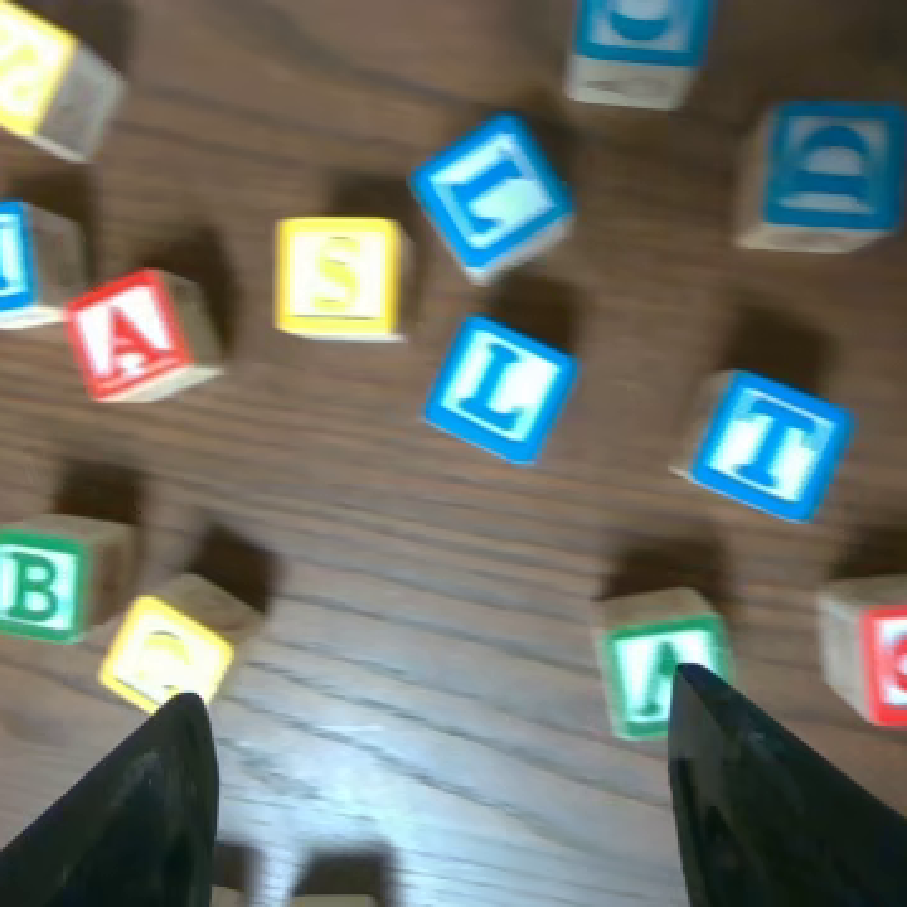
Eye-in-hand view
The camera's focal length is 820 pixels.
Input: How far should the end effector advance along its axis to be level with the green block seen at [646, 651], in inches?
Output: Roughly 3.8 in.
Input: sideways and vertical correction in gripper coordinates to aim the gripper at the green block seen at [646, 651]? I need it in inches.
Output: Aligning the claw with the green block seen at [646, 651] in the end effector's frame takes 2.3 in to the right and 2.4 in down.
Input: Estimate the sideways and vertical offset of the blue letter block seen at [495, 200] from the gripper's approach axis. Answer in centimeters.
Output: It's 1.9 cm to the right and 4.3 cm up in the gripper's frame.
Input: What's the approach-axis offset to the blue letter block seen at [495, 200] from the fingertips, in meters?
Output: The blue letter block seen at [495, 200]: 0.142 m.
